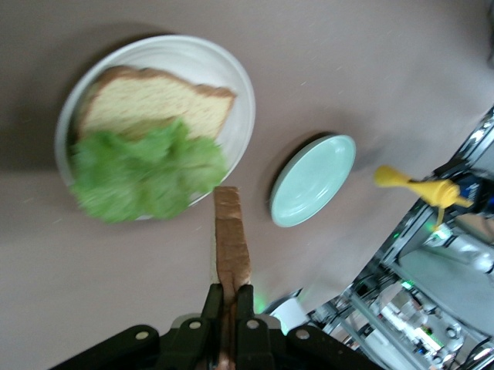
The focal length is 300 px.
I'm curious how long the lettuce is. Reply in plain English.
Taking its longest dimension, the lettuce measures about 16.0cm.
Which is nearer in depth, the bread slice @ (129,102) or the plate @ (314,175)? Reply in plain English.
In the depth comparison of the bread slice @ (129,102) and the plate @ (314,175), the closer one is the bread slice.
